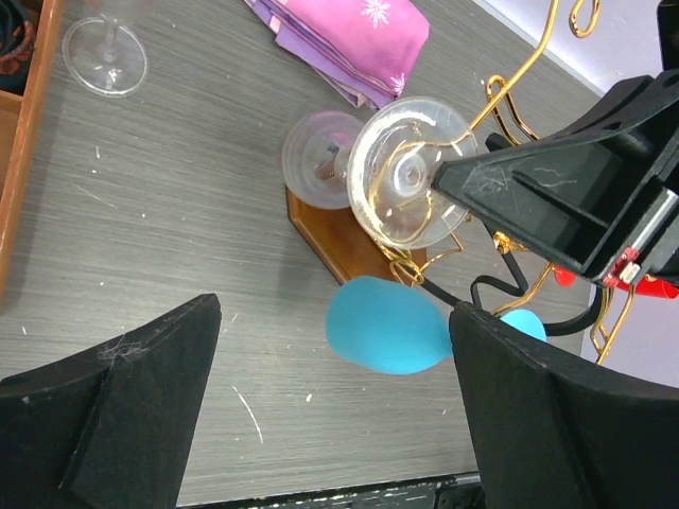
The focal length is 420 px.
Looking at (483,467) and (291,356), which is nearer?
(483,467)

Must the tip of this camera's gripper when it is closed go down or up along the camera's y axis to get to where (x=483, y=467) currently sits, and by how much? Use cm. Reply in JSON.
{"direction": "down", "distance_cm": 4.2}

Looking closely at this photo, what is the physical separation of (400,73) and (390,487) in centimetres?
54.2

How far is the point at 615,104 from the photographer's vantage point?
0.662ft

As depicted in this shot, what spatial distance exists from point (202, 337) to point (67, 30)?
370 millimetres

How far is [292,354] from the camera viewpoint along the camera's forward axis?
19.05 inches

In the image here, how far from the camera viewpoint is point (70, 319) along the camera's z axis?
0.368 meters

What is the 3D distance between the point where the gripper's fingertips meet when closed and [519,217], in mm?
107

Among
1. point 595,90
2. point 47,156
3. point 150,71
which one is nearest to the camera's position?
point 47,156

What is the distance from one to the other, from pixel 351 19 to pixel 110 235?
0.347 m

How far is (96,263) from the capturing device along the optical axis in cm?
37.6

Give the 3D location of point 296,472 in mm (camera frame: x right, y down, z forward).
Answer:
(-52, 258, 494)

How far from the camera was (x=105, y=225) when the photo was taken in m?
0.379

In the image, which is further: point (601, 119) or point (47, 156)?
point (47, 156)

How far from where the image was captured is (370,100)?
499 mm

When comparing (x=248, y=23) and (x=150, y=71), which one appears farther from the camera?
(x=248, y=23)

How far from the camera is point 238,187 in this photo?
0.441 metres

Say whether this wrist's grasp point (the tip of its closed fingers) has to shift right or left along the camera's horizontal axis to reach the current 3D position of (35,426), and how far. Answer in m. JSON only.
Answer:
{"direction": "left", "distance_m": 0.040}

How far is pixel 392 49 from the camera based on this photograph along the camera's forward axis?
0.491 metres

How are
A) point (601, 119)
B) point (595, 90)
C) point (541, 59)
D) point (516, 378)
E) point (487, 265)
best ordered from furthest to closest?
point (595, 90) > point (541, 59) > point (487, 265) > point (601, 119) > point (516, 378)

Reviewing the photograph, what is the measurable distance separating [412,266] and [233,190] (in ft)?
0.789

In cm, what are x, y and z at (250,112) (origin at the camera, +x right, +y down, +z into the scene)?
(-9.5, -15.4, 44.4)

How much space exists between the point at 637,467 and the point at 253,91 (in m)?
0.457

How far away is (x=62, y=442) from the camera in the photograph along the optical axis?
0.063 meters

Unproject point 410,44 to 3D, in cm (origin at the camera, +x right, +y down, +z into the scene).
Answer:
(8.5, -25.8, 50.1)

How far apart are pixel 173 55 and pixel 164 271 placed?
0.693 ft

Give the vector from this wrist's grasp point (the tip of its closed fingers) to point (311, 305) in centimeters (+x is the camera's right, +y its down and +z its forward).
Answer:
(-3.2, 4.2, 34.4)
